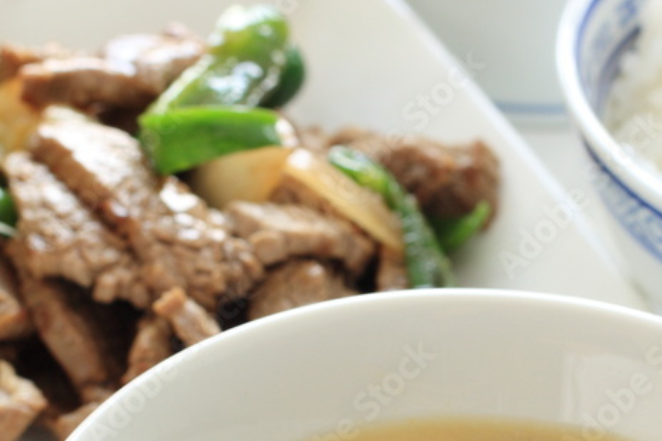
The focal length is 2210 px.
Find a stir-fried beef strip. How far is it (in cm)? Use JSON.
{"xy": [147, 210], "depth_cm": 40.6}
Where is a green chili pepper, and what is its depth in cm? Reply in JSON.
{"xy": [226, 93], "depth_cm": 43.1}
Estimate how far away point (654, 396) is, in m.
0.331
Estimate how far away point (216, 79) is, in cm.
43.4
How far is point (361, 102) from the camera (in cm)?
47.5
